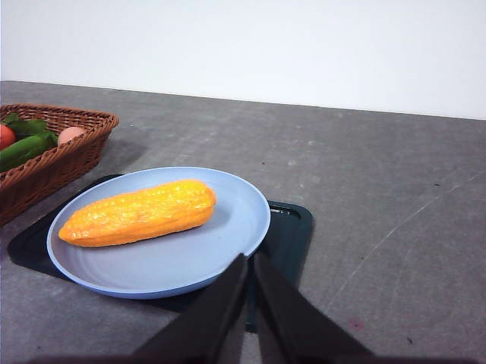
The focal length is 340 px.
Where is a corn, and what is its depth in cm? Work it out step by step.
Position in the image: (169, 208)
Edge pixels: (59, 233), (215, 197)
Span in the image = √((215 − 59)² + (233 − 197)²) = 160 px
Real span ≈ 13.8 cm
Depth = focal length × real span / span in the image = 340 × 13.8 / 160 = 29.3 cm
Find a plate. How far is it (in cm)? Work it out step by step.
Position in the image: (178, 263)
Edge pixels: (48, 252), (269, 212)
Span in the image = √((269 − 48)² + (252 − 212)²) = 225 px
Real span ≈ 18.8 cm
Depth = focal length × real span / span in the image = 340 × 18.8 / 225 = 28.4 cm
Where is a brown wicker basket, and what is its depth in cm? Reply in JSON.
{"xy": [29, 182], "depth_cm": 35.9}
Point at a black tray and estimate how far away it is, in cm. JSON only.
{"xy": [284, 244], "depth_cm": 32.7}
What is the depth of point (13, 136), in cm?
45.3
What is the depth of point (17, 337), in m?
0.244
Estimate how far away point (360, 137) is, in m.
0.559
